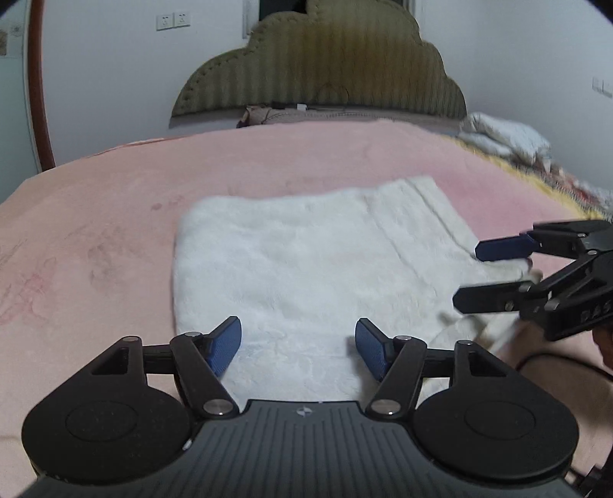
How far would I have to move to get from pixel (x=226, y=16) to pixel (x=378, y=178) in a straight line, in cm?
133.7
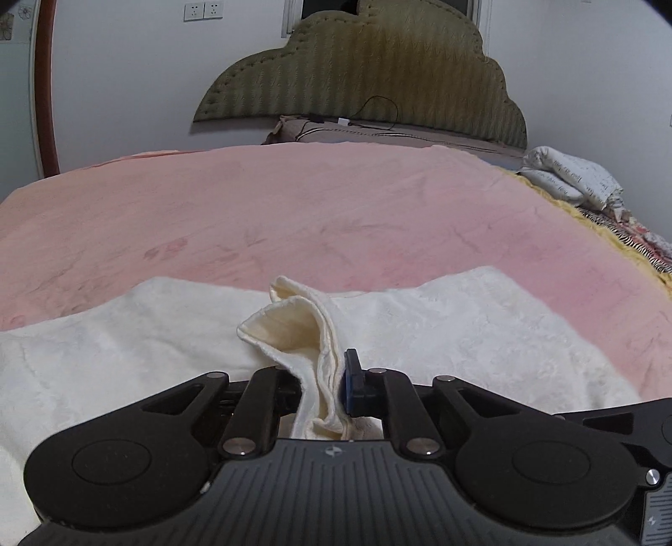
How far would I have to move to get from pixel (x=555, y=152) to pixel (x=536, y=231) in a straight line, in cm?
67.4
